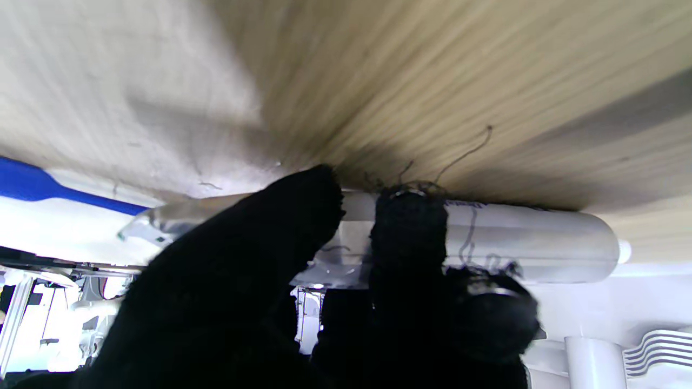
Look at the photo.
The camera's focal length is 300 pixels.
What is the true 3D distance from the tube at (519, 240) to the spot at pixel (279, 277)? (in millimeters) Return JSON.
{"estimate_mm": 91}

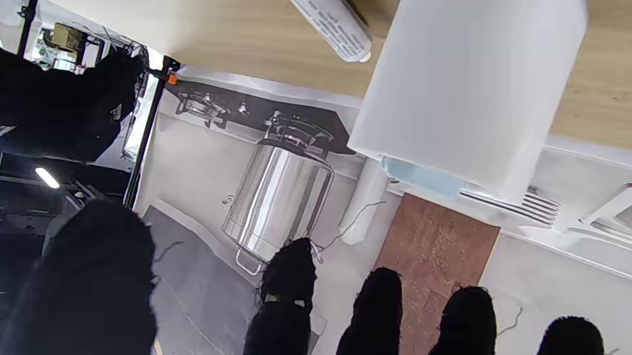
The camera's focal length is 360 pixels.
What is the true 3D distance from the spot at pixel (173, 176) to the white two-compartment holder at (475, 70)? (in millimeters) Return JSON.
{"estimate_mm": 990}

